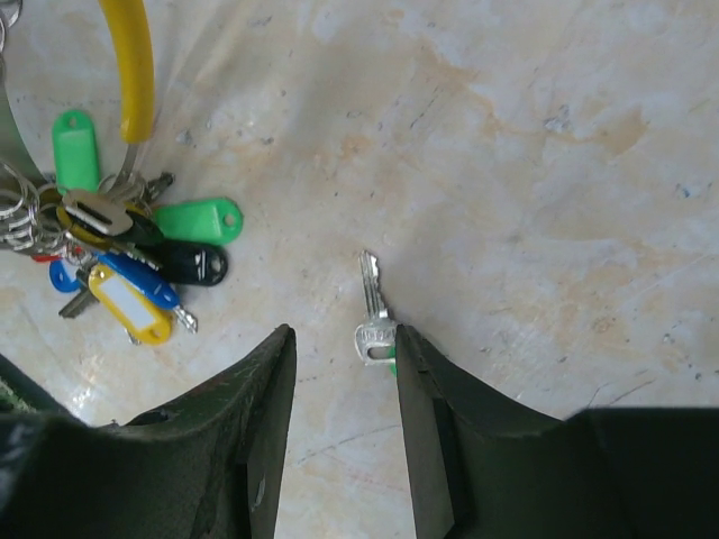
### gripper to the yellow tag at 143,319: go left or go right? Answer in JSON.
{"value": "left"}

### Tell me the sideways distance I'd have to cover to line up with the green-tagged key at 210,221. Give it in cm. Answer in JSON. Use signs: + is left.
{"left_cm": 6.7}

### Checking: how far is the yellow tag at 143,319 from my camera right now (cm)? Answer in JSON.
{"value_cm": 22.0}

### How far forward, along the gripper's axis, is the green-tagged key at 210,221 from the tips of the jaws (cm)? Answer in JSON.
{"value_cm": 7.3}

